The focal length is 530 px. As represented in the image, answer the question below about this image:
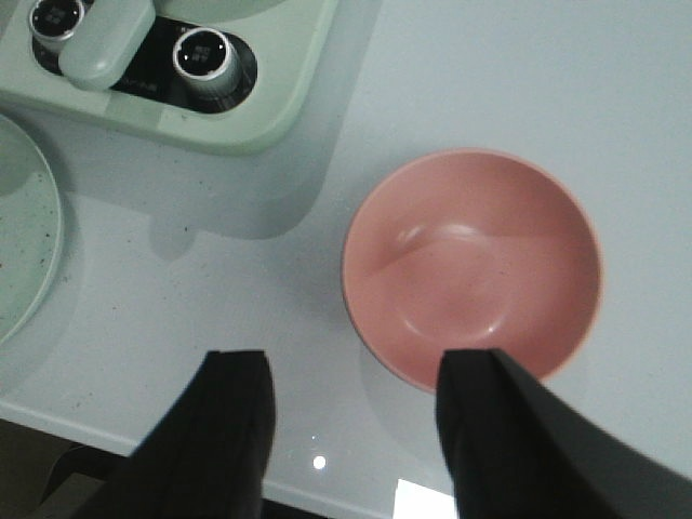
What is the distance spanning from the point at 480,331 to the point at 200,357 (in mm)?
174

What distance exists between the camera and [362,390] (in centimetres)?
33.0

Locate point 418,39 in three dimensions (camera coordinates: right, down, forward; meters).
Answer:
(0.054, -0.146, 0.378)

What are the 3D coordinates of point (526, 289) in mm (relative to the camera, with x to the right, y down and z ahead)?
(109, 25, 317)

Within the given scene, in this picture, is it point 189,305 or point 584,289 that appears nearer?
point 584,289

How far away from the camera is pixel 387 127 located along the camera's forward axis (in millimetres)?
366

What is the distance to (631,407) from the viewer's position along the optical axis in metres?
0.32

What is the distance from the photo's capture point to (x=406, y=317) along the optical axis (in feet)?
1.06

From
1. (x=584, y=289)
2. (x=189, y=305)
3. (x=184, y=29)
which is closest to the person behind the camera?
(x=584, y=289)

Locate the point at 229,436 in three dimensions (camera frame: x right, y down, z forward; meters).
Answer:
(-0.018, 0.030, 0.084)

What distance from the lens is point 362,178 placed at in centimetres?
35.9

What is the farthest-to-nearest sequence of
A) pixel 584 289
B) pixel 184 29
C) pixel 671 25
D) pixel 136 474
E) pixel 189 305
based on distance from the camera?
pixel 671 25, pixel 189 305, pixel 184 29, pixel 584 289, pixel 136 474

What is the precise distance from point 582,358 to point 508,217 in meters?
0.10

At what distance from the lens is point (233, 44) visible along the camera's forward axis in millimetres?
308

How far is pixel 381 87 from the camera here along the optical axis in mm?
371

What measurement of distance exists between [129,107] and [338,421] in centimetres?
22.3

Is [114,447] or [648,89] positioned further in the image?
[648,89]

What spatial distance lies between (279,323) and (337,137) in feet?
0.43

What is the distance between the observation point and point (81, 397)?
335 mm

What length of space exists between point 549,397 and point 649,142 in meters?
0.33

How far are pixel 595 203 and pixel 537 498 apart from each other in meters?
0.31

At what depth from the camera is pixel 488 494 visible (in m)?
0.08

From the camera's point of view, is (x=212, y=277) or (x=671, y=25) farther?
(x=671, y=25)
